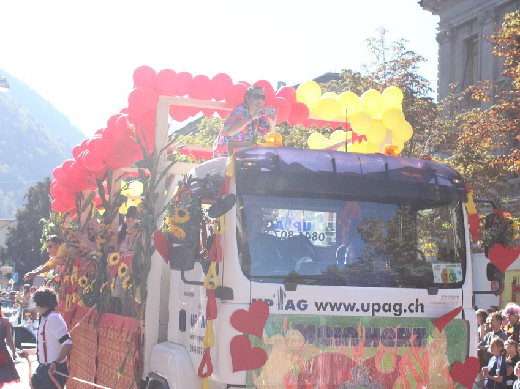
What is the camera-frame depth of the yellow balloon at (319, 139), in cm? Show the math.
Edges: (307, 141), (329, 141)
Physical size across the view ~ 26.2 cm
Size in pixels = 329 - 307 = 22 px
Focal length ~ 750 px
Distance from the camera = focal length * physical size / size in pixels = 750 * 26.2 / 22 = 893.2 cm
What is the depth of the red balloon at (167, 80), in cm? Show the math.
Edges: (166, 68), (166, 95)
Physical size across the view ~ 26.6 cm
Size in pixels = 95 - 68 = 27 px
Distance from the camera = focal length * physical size / size in pixels = 750 * 26.6 / 27 = 738.9 cm
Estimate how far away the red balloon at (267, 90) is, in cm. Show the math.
Edges: (258, 80), (273, 97)
Physical size across the view ~ 25.2 cm
Size in pixels = sqrt((273 - 258)**2 + (97 - 80)**2) = 23 px
Distance from the camera = focal length * physical size / size in pixels = 750 * 25.2 / 23 = 821.7 cm
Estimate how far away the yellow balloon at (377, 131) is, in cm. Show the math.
Edges: (381, 122), (370, 142)
Physical size across the view ~ 23.9 cm
Size in pixels = sqrt((381 - 370)**2 + (142 - 122)**2) = 23 px
Distance from the camera = focal length * physical size / size in pixels = 750 * 23.9 / 23 = 779.3 cm
